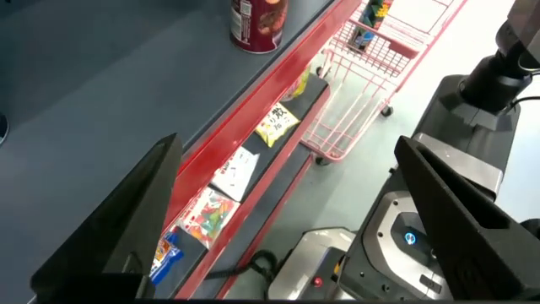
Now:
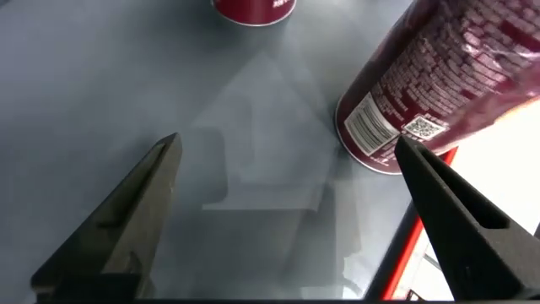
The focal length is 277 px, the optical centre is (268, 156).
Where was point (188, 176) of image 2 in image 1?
[162, 43]
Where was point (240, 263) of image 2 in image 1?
[184, 72]
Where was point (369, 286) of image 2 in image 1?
[244, 82]
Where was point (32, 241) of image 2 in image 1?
[88, 62]
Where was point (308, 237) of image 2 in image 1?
[217, 65]
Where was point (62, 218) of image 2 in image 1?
[102, 55]
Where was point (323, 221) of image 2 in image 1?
[226, 60]
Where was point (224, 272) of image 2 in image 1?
[176, 75]
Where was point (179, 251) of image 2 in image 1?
[156, 68]
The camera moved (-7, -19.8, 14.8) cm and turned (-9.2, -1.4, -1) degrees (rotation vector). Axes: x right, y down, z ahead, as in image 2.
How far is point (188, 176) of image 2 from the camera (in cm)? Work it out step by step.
Match in image 1: (162, 43)
Lens distortion: small
With the camera's turn undone = (162, 43) rotated by (9.2, 1.4, 1) degrees = (164, -14)
Parallax in y = -14 - 176 = -190 px
Pixels from centre = -14 - 156 = -170 px
Depth = (focal length * move down - pixels from centre * move ahead) / parallax = (277 * (-19.8) - (-170) * 14.8) / (-190) = (-5484.6 - (-2516)) / (-190) = -2968.6 / (-190) = 15.6 cm
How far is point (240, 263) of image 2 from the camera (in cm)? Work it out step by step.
Match in image 1: (184, 72)
Lens distortion: small
With the camera's turn undone = (184, 72) rotated by (9.2, 1.4, 1) degrees = (188, 20)
Parallax in y = 20 - 263 = -243 px
Pixels from centre = 20 - 156 = -136 px
Depth = (focal length * move down - pixels from centre * move ahead) / parallax = (277 * (-19.8) - (-136) * 14.8) / (-243) = (-5484.6 - (-2012.8)) / (-243) = -3471.8 / (-243) = 14.3 cm
